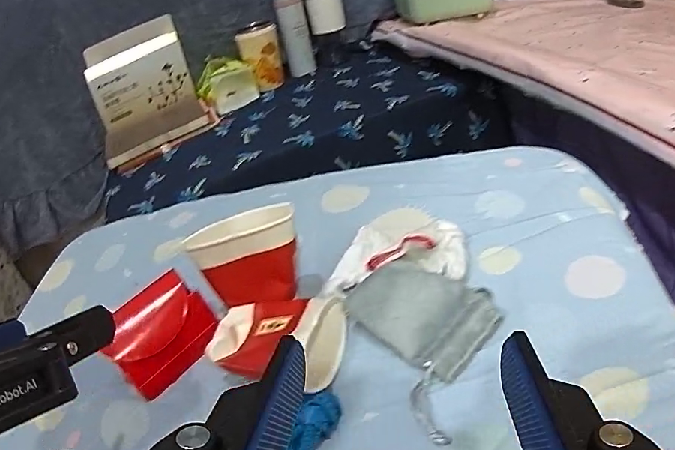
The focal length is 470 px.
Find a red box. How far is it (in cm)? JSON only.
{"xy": [168, 325], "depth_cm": 31.4}
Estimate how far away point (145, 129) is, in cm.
77.7
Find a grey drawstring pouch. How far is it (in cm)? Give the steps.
Pixel: (435, 322)
Edge pixels: (406, 361), (494, 303)
Size in pixels = √((494 − 406)² + (361 − 303)²) = 105 px
Physical size ≈ 7.4 cm
Depth = focal length × physical size ÷ size in pixels = 470 × 7.4 ÷ 105 = 33.1 cm
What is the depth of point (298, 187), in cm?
51.5
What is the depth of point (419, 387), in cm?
29.1
